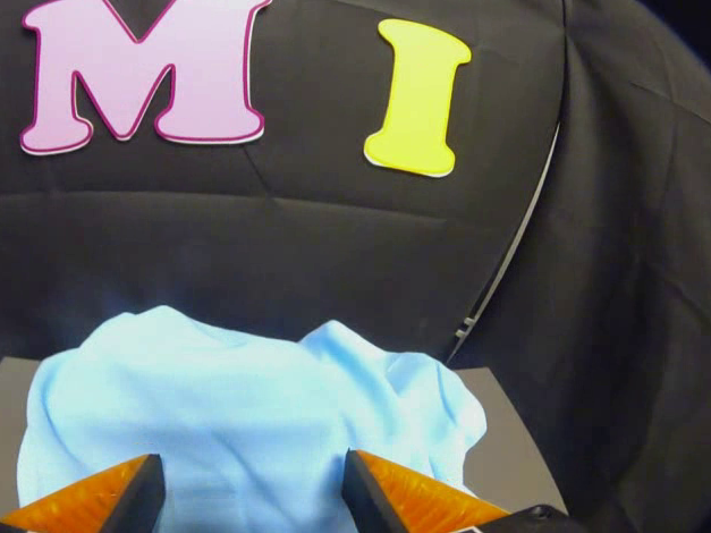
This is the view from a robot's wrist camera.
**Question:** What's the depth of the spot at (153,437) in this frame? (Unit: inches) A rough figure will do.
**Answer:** 5 in

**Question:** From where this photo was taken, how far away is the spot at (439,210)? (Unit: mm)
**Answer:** 616 mm

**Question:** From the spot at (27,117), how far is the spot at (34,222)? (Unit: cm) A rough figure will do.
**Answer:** 19 cm

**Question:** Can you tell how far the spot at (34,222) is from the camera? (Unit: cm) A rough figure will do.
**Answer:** 39 cm

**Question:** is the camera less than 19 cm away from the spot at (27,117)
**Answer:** no

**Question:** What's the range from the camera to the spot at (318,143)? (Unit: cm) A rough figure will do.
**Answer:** 49 cm

